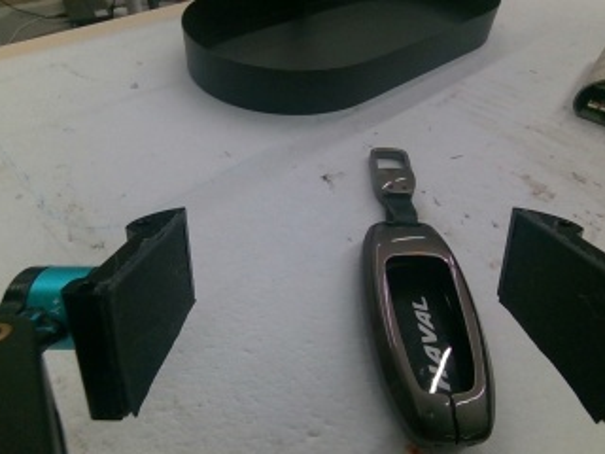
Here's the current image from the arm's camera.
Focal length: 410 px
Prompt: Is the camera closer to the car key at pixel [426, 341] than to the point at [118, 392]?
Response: nope

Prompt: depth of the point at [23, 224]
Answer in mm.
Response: 187 mm

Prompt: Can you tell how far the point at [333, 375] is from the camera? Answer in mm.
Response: 145 mm

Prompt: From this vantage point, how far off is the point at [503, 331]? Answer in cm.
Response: 15.9 cm

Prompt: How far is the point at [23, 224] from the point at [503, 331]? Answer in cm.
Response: 21.2 cm

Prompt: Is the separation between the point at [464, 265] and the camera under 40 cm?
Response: yep

